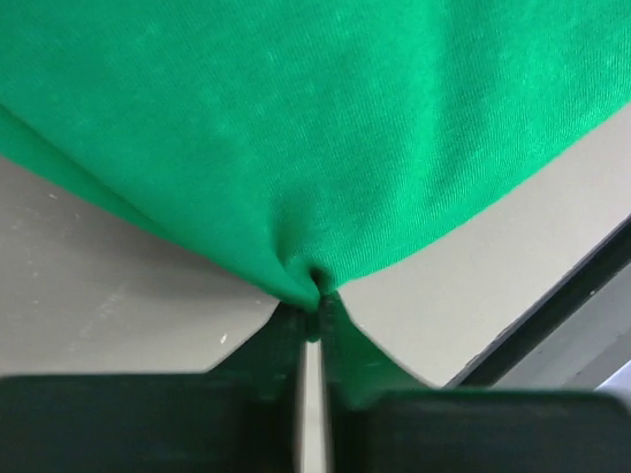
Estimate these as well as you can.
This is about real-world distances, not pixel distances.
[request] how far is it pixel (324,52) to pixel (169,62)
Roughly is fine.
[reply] around 3 centimetres
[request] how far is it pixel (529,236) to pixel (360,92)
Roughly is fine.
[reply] around 13 centimetres
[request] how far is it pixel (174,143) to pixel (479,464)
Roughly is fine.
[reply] around 8 centimetres
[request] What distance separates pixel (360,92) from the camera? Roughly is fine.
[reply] around 10 centimetres
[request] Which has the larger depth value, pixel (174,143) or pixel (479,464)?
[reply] pixel (174,143)
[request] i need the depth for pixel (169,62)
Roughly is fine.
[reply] around 8 centimetres
